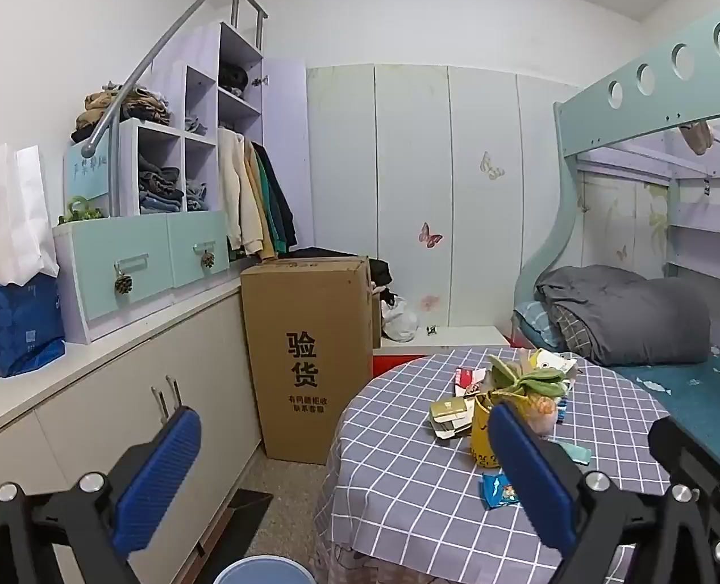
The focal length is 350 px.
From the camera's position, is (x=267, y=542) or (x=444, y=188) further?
(x=444, y=188)

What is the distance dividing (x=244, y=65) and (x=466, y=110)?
124.8 cm

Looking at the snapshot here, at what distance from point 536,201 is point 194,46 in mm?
1881

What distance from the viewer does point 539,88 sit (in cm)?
155.2

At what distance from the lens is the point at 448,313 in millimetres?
1892

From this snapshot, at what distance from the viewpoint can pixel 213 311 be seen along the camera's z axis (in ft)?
3.502

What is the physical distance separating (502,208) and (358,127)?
875mm

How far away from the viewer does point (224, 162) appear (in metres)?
1.280

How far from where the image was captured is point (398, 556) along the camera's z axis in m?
0.277

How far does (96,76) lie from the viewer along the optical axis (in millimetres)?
860

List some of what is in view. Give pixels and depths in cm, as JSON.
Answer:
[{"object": "tablecloth", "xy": [396, 498], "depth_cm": 33.9}]

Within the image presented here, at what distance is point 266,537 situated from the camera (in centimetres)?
94.6

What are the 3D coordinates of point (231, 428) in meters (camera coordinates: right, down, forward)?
(-0.469, 0.498, 1.150)

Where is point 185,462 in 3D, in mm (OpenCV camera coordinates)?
(-55, 54, 91)

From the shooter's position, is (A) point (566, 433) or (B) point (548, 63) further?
(B) point (548, 63)

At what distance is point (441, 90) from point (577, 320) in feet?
4.416

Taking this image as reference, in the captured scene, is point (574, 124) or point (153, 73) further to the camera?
point (574, 124)

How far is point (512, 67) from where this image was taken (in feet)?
5.098
